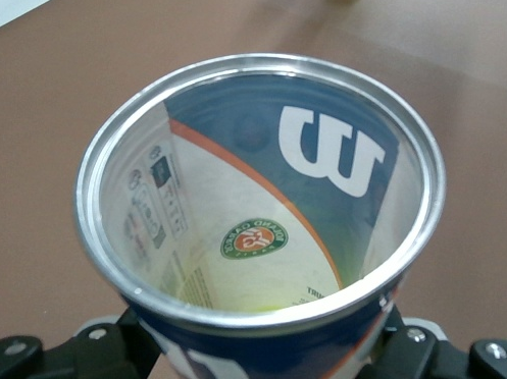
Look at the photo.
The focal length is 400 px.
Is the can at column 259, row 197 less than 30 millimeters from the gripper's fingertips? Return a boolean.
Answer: False
